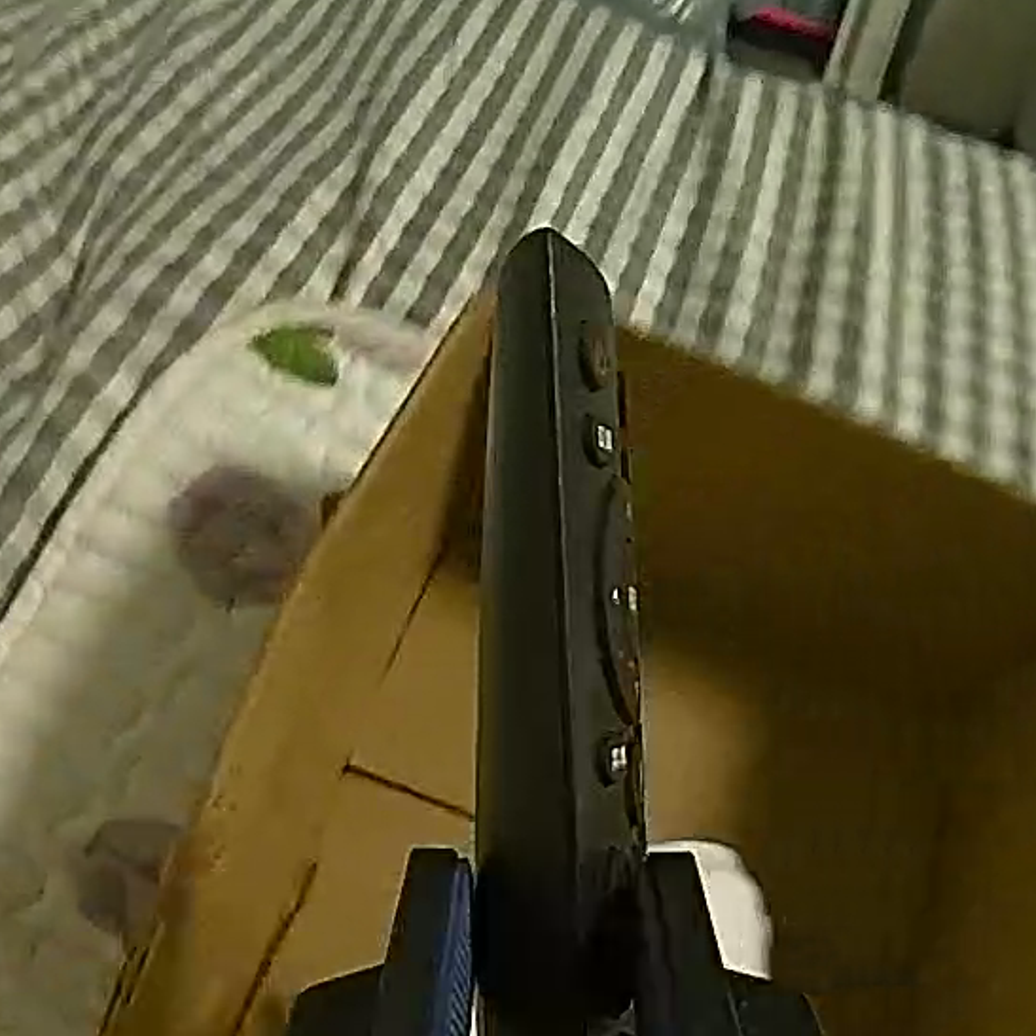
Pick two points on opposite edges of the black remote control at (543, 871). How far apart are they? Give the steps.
Actual span ≈ 1.7 cm
Edge pixels: (473, 873), (642, 870)
Span in the image = √((642 − 473)² + (873 − 870)²) = 169 px
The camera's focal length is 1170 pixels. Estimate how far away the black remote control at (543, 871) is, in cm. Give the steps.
Distance from the camera = focal length × actual span ÷ span in the image = 1170 × 1.7 ÷ 169 = 11.8 cm
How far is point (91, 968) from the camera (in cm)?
27.0
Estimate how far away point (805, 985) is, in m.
0.302
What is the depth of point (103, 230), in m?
0.400
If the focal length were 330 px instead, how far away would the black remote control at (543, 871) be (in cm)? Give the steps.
Distance from the camera = focal length × actual span ÷ span in the image = 330 × 1.7 ÷ 169 = 3.3 cm
